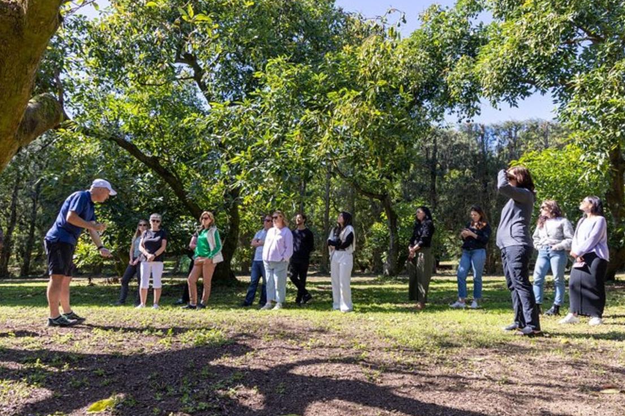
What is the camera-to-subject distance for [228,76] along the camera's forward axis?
11.8 m

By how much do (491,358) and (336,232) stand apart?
13.1 feet

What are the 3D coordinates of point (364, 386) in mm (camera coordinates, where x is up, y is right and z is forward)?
(-1411, 412, 3741)

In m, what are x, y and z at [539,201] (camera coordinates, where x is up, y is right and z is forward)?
(0.24, 7.87, 16.33)

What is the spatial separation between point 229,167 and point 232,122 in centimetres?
98

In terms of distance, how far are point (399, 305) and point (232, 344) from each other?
4731 mm

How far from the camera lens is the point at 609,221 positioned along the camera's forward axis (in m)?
14.5

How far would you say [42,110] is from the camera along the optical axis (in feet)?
12.1

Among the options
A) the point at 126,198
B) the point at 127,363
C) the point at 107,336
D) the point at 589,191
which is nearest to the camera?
the point at 127,363

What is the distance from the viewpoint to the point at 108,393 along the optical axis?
360 cm

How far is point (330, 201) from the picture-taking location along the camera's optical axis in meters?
30.3

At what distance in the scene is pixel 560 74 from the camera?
12.0 m

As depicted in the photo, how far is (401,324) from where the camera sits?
6.54 meters

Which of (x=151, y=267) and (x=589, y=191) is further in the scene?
(x=589, y=191)

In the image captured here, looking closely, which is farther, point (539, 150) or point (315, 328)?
point (539, 150)

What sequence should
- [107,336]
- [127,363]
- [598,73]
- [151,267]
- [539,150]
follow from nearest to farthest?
1. [127,363]
2. [107,336]
3. [151,267]
4. [598,73]
5. [539,150]

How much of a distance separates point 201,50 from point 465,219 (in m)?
22.9

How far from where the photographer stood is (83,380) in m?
3.89

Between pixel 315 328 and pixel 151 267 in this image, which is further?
pixel 151 267

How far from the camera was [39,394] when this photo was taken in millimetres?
3583

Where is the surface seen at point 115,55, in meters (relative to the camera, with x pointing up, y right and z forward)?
(3.61, -4.65, 11.03)

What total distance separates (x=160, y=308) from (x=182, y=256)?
871cm

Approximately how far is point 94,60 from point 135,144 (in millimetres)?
2366
